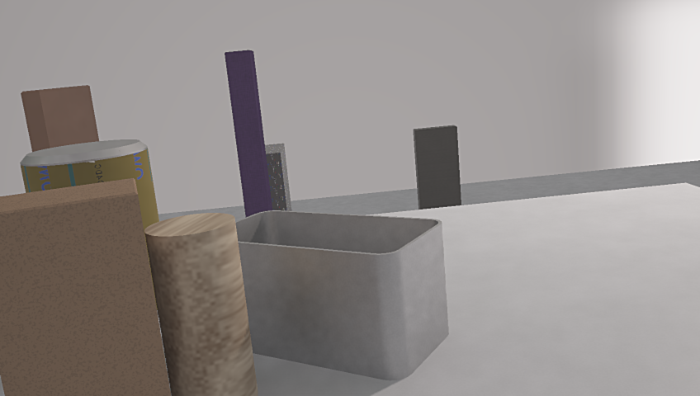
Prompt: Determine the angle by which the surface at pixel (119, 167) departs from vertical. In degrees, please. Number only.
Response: 0

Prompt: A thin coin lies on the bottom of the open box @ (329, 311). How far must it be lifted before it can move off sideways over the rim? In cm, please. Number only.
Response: 6

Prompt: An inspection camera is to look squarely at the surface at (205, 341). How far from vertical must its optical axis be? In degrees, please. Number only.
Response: 90

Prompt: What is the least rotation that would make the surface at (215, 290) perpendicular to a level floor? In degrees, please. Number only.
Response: 0

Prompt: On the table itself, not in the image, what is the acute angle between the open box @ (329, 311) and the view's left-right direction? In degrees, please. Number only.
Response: 31

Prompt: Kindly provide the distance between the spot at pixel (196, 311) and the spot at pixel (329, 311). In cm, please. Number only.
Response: 7

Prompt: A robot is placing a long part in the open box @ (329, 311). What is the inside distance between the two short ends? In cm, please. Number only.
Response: 12

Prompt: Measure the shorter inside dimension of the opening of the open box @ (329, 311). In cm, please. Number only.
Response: 6

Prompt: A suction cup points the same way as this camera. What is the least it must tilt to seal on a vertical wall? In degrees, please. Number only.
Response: 12

